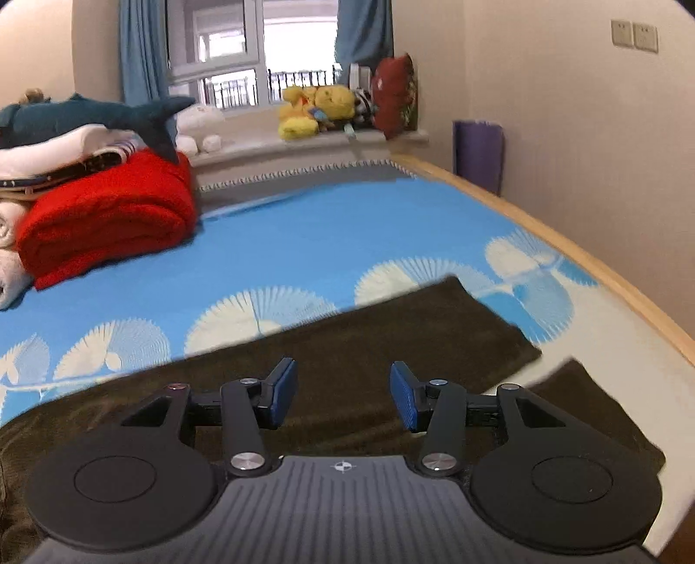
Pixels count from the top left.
Prompt: Taking depth into account, what's the distance between the surface at [218, 204] and the purple mat near [478, 152], in m? Digits only.
Response: 0.97

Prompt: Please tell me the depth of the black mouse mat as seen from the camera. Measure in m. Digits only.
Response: not in frame

